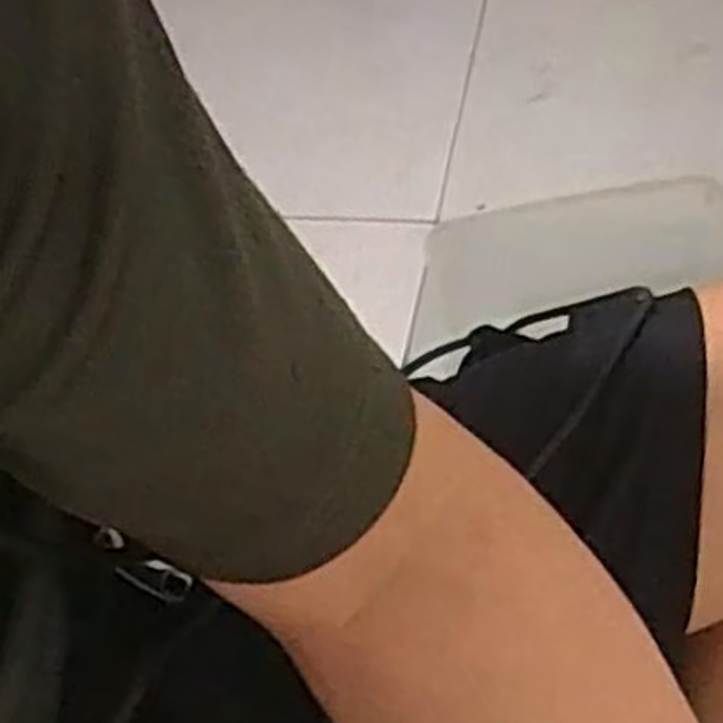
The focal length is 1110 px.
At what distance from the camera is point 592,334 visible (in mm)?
454

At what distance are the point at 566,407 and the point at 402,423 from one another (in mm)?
137

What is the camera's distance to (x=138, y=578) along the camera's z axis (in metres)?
0.404

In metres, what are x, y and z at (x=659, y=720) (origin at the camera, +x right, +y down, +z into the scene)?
(0.085, 0.102, 0.305)

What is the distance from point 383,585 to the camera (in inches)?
12.17

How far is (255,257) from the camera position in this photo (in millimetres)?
264

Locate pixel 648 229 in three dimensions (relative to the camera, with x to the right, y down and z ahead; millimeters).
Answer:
(227, -102, 855)

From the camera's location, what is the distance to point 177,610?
0.403 m

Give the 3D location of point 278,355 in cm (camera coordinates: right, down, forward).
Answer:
(-1.9, -0.1, 27.0)

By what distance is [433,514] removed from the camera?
30.7cm

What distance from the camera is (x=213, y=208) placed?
0.252 metres

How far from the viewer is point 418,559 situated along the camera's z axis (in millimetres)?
307

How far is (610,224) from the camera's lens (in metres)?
0.868
